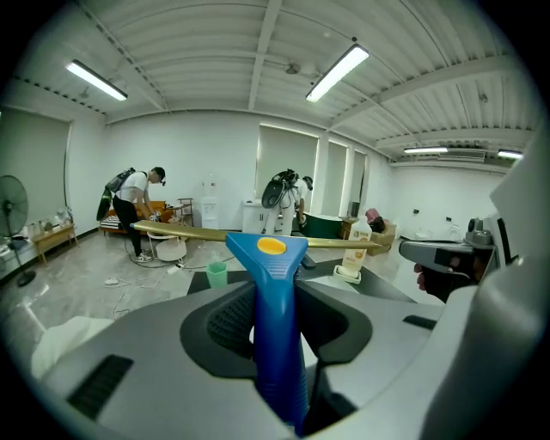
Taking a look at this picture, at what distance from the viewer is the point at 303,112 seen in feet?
8.186

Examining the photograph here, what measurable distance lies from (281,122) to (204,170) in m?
2.103

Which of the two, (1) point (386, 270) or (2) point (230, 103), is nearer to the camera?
(1) point (386, 270)

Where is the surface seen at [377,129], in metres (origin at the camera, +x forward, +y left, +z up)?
(2.468, -2.760, 2.318)

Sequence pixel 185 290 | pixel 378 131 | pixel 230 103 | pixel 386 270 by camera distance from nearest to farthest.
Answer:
1. pixel 185 290
2. pixel 386 270
3. pixel 230 103
4. pixel 378 131

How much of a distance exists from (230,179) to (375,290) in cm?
288.7

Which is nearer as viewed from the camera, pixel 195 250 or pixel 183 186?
pixel 195 250

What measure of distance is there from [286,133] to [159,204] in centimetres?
333.9

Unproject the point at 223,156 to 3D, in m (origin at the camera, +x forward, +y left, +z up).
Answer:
(2.540, 1.057, 1.298)

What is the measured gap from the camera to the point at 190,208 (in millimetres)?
2579

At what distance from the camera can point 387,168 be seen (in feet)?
12.586

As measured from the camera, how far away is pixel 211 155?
2.463m

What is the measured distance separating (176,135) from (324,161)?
362.0 cm

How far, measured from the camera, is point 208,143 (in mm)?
2377

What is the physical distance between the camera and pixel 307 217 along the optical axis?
2.805m

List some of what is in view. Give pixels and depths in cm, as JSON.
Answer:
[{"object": "handle", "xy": [273, 291], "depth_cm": 8.8}]

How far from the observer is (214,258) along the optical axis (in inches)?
76.16

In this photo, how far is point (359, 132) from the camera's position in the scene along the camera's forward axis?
2.958 meters
